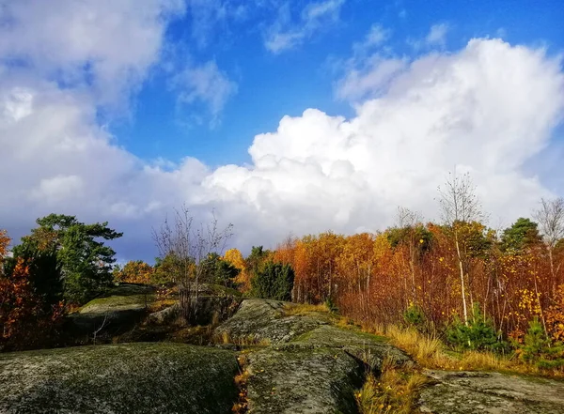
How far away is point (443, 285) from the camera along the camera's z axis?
21.9 m

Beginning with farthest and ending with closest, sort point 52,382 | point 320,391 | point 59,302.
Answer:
point 59,302 → point 320,391 → point 52,382

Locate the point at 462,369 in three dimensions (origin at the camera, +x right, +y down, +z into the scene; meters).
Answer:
(3.93, 3.53, 8.20)

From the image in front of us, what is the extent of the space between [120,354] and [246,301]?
13.2 metres

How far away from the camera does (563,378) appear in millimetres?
7938

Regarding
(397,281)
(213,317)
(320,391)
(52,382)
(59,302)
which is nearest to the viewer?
(52,382)

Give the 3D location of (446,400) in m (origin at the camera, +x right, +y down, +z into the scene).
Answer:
(2.74, 3.22, 6.28)

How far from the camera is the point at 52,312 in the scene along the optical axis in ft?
46.6

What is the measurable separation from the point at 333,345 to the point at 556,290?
16920 mm

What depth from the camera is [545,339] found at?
993 cm

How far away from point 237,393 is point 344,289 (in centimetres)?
3471

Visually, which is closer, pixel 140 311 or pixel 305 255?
pixel 140 311

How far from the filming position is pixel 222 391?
580 centimetres

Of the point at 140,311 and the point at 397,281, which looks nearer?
the point at 140,311

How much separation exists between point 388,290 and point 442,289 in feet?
10.4

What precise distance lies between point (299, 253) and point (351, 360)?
5577 cm

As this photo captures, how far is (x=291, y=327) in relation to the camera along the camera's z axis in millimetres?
14414

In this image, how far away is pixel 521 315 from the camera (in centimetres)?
2009

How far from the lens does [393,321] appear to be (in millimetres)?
17594

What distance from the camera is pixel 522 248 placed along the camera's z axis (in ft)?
101

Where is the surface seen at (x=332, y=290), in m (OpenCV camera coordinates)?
(7.56, 12.58, 56.75)

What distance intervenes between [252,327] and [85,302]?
46.7ft

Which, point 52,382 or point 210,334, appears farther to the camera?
point 210,334
